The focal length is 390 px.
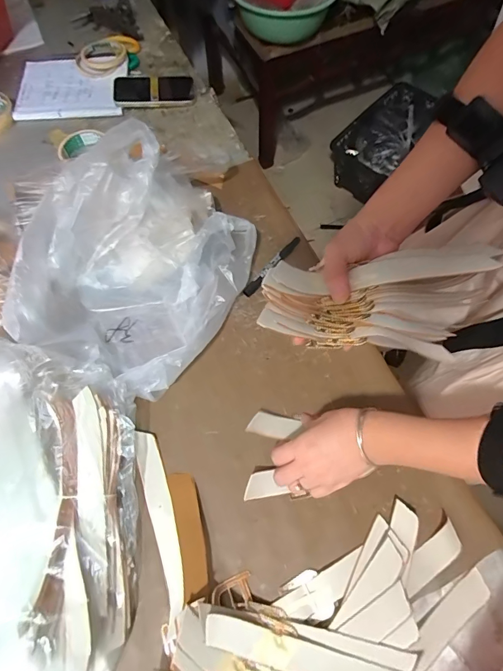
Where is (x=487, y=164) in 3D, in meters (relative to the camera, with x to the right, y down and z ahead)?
(0.217, -0.157, 0.355)

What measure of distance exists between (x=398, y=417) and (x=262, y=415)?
0.174 m

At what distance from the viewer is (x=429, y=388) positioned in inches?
20.30

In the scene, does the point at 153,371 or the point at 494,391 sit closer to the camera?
the point at 494,391

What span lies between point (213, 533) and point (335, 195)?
4.681ft

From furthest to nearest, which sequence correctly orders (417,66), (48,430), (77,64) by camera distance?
1. (417,66)
2. (77,64)
3. (48,430)

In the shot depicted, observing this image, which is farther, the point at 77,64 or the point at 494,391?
the point at 77,64

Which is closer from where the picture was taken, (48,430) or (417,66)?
(48,430)

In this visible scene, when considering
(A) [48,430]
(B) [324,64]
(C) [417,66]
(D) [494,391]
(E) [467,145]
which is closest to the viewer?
(E) [467,145]

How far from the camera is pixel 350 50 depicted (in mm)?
1311

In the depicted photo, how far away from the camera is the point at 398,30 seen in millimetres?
1343

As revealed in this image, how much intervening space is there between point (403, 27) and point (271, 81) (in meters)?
0.505

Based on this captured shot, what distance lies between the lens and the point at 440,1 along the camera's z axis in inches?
50.41

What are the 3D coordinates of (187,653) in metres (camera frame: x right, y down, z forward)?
(-0.062, 0.310, 0.379)

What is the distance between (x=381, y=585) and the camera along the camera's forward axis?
424 millimetres

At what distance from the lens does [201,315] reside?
531mm

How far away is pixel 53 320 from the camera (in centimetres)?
53.5

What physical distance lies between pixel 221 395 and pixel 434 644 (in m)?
0.363

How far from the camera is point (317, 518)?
471 millimetres

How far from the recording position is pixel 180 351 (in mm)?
494

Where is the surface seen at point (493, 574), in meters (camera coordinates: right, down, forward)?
(0.279, 0.275, 0.446)

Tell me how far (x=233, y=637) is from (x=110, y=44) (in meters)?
1.062

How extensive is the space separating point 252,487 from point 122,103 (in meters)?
0.741
